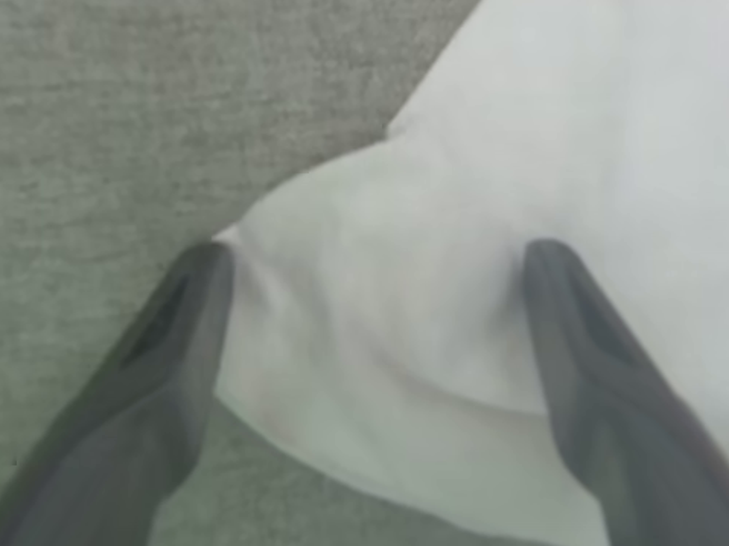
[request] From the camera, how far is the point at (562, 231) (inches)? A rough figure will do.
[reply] Roughly 4 inches from the viewpoint.
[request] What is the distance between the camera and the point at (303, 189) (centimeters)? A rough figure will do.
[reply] Roughly 10 centimeters from the viewpoint.
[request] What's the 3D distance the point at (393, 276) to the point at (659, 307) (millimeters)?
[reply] Close to 42 millimeters.
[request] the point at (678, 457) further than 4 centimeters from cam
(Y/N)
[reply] Y.
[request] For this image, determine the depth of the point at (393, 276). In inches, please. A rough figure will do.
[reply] Maybe 4 inches.
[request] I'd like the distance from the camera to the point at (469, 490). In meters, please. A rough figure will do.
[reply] Somewhere near 0.11 meters.
